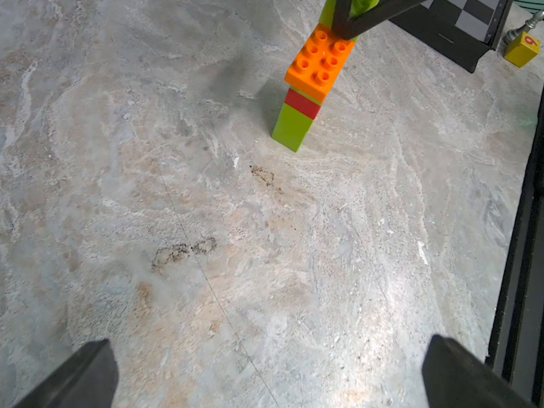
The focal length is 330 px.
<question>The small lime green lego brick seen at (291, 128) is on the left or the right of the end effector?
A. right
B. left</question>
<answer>A</answer>
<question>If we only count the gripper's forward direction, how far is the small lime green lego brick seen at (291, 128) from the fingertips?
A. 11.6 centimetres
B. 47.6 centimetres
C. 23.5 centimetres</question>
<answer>C</answer>
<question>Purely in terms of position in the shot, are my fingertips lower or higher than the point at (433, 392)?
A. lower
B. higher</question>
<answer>B</answer>
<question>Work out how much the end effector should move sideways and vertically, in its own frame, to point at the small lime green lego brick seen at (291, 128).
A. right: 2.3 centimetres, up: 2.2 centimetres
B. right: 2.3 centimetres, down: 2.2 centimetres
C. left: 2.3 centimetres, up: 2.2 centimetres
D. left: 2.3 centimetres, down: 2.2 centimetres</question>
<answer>B</answer>
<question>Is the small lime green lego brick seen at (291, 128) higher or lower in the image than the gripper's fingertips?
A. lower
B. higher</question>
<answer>B</answer>
